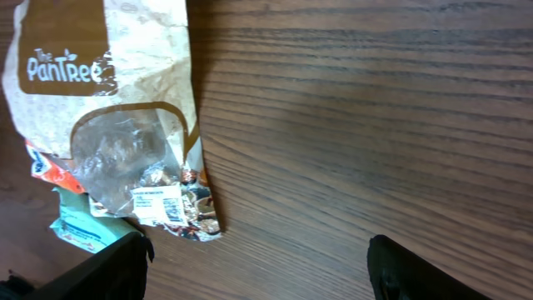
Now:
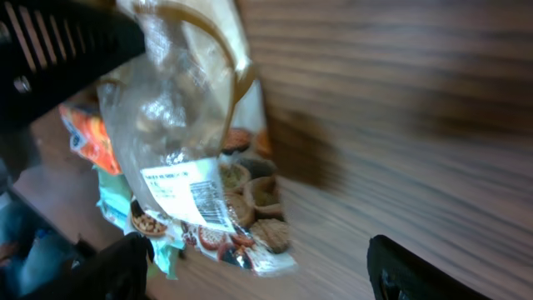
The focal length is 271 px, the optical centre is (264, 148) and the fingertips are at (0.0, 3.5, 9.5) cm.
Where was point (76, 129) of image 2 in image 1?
[41, 157]
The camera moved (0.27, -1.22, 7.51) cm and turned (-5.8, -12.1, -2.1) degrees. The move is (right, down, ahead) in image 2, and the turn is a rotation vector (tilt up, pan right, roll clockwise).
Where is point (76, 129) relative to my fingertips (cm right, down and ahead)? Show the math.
Match in image 1: (41, 157)
Lens distortion: small
Corrected for the turn = (41, 157) rotated by (5.8, 12.1, 2.1) degrees = (124, 124)
Parallax in x = 124 - 76 = 48 px
Pixels from centre = 124 - 264 = -140 px
Depth = (focal length * move right - pixels from centre * move ahead) / parallax = (271 * 0.27 - (-140) * 7.51) / 48 = (73.17 - (-1051.4)) / 48 = 1124.57 / 48 = 23.4 cm
Right of the camera: about -16.5 cm
Down from the camera: about -1.7 cm
From the fingertips = (right, down, depth) - fingertips = (-16.5, -1.7, 23.4) - (0.0, 3.5, 9.5) = (-16.5, -5.2, 13.9) cm
Is that point where the fingertips would close? no
